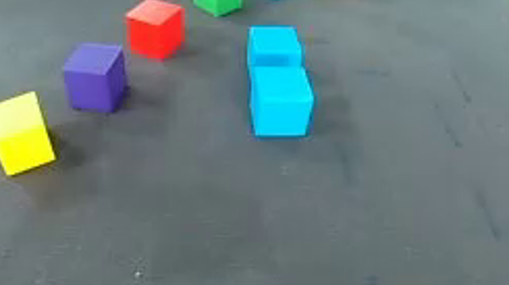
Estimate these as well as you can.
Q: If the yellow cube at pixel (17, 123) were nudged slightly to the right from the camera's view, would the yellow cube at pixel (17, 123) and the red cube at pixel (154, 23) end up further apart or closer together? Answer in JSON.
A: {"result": "closer together"}
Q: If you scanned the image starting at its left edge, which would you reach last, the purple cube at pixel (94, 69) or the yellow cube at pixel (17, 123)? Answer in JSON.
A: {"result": "the purple cube"}
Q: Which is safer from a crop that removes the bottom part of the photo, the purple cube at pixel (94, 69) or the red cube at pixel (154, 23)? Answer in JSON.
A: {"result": "the red cube"}
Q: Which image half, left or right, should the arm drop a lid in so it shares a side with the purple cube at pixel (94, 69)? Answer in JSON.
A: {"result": "left"}
